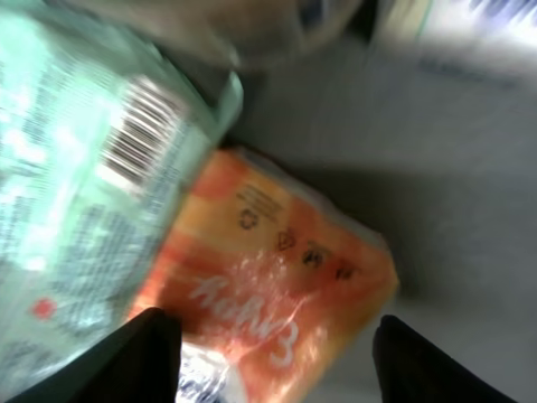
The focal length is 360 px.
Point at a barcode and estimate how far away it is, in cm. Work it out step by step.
Pixel: (139, 144)
Endpoints: (116, 185), (163, 88)
Size in pixels = sqrt((163 - 116)^2 + (185 - 88)^2) = 108 px
Actual size: about 2.8 cm
Distance from the camera = focal length * actual size / size in pixels = 360 * 2.8 / 108 = 9.3 cm
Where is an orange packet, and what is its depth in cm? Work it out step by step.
Pixel: (273, 279)
Endpoints: (165, 242), (336, 356)
Size in pixels = sqrt((336 - 165)^2 + (356 - 242)^2) = 206 px
Actual size: about 5.3 cm
Distance from the camera = focal length * actual size / size in pixels = 360 * 5.3 / 206 = 9.3 cm
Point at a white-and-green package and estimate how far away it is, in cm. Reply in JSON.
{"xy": [91, 133], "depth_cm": 9.5}
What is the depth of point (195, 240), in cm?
9.3
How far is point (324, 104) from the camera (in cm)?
10.4
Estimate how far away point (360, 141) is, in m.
0.105
